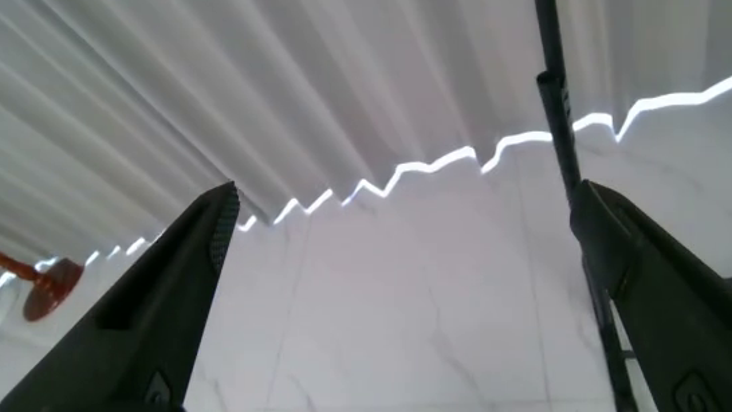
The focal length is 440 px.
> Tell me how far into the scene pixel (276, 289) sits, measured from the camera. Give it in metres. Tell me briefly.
I'd estimate 1.57 metres.
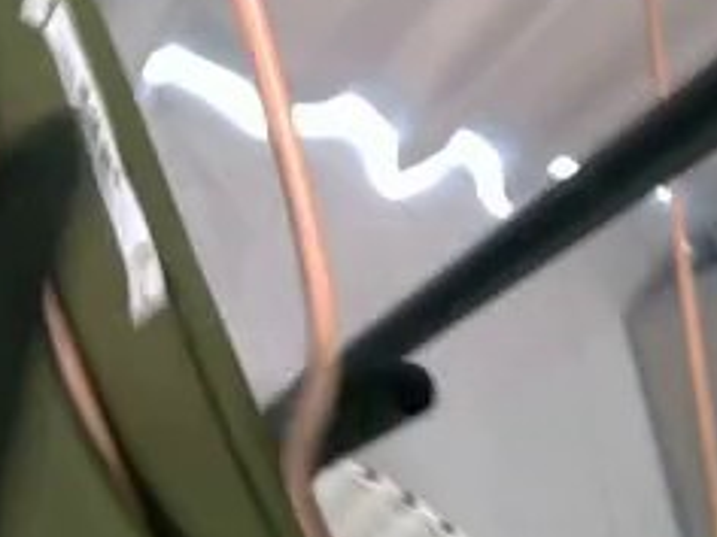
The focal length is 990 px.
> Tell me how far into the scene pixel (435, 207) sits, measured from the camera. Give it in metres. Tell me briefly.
I'd estimate 1.49 metres.
